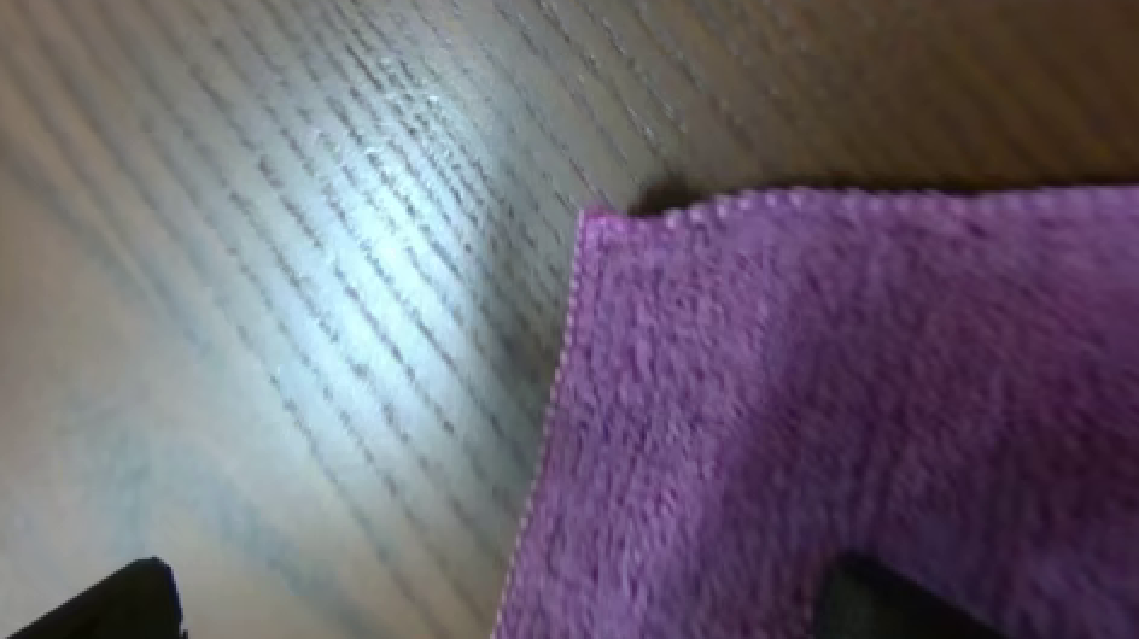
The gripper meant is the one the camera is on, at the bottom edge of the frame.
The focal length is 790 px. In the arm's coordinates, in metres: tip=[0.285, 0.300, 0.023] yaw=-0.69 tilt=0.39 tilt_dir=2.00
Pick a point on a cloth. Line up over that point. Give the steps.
Cloth: at (930, 382)
Going straight down, the gripper lands at: (539, 528)
Offset right in the picture ≈ 0.048 m
Offset up in the picture ≈ 0.029 m
Picture right, in the arm's axes = (cos(yaw), sin(yaw)) = (cos(-0.69), sin(-0.69)) = (0.771, -0.637)
Picture up, in the arm's axes = (-sin(yaw), cos(yaw)) = (0.637, 0.771)
Move = offset right * picture right + offset up * picture up = 0.048 * (0.771, -0.637) + 0.029 * (0.637, 0.771) = (0.055, -0.008) m
Goal = tip + move = (0.285, 0.300) + (0.055, -0.008) = (0.340, 0.292) m
Distance to move = sqrt(0.055^2 + (-0.008)^2) = 0.056 m
Lined up already (within 0.02 m)? 0.056 >= 0.02, so no
